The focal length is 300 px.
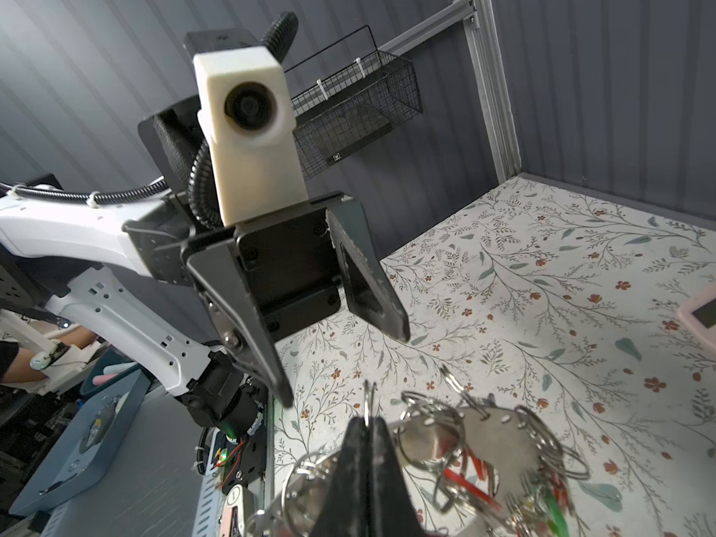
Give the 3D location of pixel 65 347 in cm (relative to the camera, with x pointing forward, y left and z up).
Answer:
(112.7, 104.9, -26.4)

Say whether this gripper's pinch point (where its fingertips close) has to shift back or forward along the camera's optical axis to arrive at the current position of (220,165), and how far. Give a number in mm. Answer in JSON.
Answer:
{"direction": "forward", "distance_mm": 52}

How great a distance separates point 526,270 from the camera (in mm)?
507

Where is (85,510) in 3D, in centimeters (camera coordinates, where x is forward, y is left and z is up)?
(58.9, 50.7, -42.2)

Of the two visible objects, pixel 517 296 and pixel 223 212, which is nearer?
pixel 223 212

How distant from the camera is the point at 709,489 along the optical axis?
244mm

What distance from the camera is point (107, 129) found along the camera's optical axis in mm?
581

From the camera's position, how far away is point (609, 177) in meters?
0.554

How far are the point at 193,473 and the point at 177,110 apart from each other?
563 mm

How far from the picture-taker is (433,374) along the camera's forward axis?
1.470 feet

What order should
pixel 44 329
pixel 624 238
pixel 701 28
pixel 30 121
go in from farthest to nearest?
pixel 44 329, pixel 30 121, pixel 624 238, pixel 701 28

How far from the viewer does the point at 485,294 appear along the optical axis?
511 mm

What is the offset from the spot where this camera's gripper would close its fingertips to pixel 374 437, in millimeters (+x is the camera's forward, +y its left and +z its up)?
(-13, -2, 5)

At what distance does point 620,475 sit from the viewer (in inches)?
10.86

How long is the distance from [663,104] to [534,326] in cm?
35.9

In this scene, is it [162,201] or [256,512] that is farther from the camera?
[256,512]

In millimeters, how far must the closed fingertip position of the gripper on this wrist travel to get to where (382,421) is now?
10

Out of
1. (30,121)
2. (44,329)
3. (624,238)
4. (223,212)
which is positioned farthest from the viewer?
(44,329)

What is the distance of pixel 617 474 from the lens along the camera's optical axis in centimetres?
27.7

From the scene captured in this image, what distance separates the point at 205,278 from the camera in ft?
0.458

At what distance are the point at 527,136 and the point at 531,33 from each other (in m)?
0.205

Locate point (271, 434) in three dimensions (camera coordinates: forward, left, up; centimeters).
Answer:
(51.3, 14.3, -25.9)

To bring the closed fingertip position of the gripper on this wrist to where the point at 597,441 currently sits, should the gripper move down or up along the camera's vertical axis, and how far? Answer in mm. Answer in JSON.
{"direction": "down", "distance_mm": 116}

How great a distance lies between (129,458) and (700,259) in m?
1.025

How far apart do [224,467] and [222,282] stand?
1.593 feet

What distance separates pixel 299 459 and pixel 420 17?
808mm
